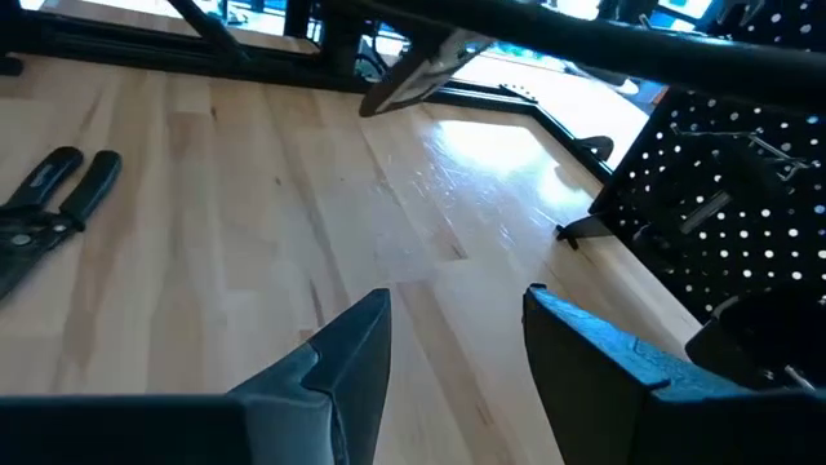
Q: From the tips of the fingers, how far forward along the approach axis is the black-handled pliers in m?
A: 0.166 meters in the pointing direction.
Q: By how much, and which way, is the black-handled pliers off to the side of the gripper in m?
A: Roughly 0.272 meters left.
